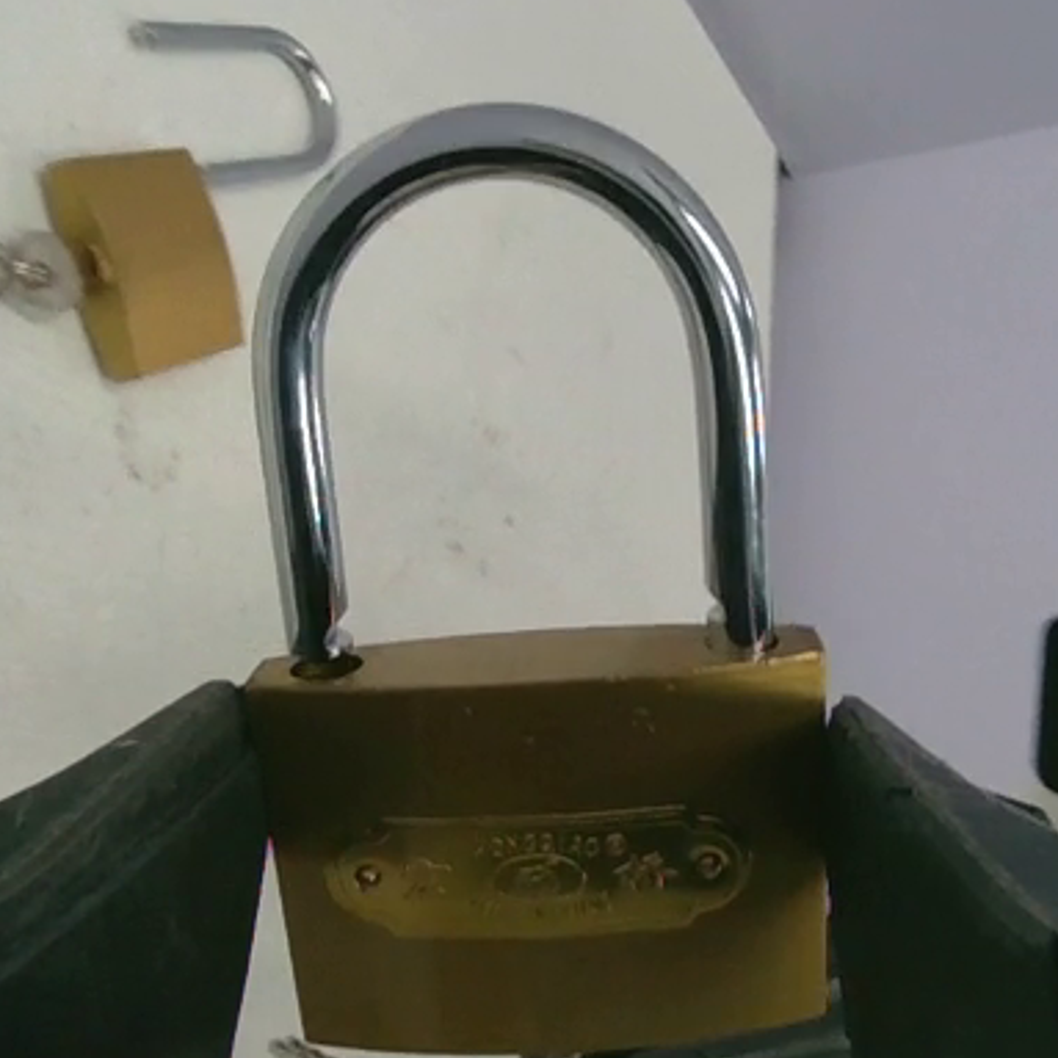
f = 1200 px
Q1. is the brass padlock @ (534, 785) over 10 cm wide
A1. Nope.

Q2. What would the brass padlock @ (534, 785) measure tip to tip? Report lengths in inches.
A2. 4.2

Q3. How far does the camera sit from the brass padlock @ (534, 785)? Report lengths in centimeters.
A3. 13.6

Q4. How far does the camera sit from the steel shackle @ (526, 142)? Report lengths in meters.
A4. 0.123

